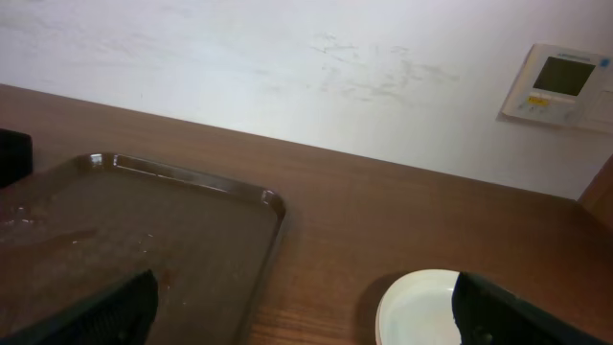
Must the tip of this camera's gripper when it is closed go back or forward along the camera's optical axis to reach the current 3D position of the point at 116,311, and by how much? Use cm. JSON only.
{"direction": "back", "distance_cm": 1.9}

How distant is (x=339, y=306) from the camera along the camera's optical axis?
1.004 feet

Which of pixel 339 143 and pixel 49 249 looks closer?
pixel 49 249

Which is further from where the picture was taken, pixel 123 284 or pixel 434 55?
pixel 434 55

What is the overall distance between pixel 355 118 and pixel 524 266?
362 millimetres

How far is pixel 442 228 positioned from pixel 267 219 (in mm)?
263

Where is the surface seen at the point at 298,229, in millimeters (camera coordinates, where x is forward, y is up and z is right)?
(399, -75, -7)

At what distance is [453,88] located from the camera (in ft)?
1.861

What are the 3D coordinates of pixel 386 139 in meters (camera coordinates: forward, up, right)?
(0.625, 0.064, 0.166)

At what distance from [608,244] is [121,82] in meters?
0.931

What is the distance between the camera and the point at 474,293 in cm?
8.4

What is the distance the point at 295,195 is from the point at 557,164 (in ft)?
1.777

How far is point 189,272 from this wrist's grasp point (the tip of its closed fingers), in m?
0.249

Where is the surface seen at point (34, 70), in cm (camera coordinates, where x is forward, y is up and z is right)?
(62.6, 20.5, -54.9)

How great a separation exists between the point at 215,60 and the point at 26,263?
43.2 cm

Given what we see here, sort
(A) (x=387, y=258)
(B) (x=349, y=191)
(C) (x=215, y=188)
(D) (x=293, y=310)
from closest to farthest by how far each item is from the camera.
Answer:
1. (D) (x=293, y=310)
2. (A) (x=387, y=258)
3. (C) (x=215, y=188)
4. (B) (x=349, y=191)

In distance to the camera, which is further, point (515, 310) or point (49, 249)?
point (49, 249)

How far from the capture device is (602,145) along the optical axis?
1.927 feet

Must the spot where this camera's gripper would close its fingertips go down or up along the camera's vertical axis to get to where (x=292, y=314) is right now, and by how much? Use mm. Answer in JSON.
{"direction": "down", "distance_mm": 98}

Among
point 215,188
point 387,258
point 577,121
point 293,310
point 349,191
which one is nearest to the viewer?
point 293,310

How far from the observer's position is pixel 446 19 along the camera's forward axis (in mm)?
517

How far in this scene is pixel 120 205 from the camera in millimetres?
374

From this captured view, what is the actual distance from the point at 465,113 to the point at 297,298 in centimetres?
48.2

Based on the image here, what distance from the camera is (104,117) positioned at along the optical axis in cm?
58.3

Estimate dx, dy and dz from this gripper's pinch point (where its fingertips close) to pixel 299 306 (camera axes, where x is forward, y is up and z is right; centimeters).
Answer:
(20.2, -9.4, -0.4)

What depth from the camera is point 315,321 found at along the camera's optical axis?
28.6 centimetres

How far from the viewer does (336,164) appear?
59.1 cm
